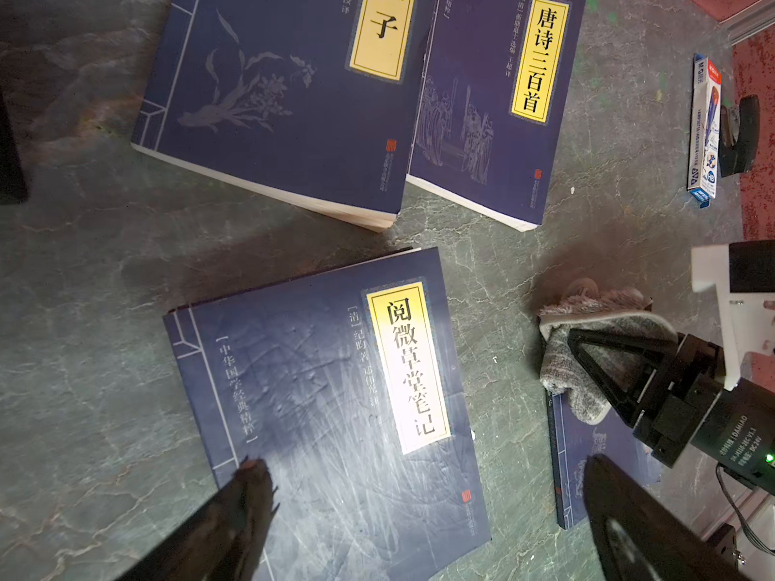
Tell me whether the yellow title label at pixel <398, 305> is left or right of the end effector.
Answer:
Left
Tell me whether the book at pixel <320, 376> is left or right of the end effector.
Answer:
Left
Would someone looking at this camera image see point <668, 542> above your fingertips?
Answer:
No
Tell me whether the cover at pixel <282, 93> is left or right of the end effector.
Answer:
Left
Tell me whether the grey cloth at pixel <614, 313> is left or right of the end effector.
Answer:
Right
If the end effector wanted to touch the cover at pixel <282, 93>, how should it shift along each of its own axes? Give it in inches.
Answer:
Left 3.2 inches; up 3.8 inches; forward 5.6 inches
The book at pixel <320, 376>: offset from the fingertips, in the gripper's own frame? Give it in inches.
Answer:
Left 2.2 inches; down 1.0 inches; forward 2.6 inches
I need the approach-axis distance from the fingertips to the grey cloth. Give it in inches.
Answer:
Roughly 6.2 inches
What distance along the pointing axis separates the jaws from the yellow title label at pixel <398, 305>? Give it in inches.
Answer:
Roughly 3.6 inches
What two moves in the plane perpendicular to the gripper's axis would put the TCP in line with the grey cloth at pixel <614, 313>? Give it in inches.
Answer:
Right 5.8 inches; down 1.8 inches
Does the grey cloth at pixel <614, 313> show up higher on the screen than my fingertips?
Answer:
Yes
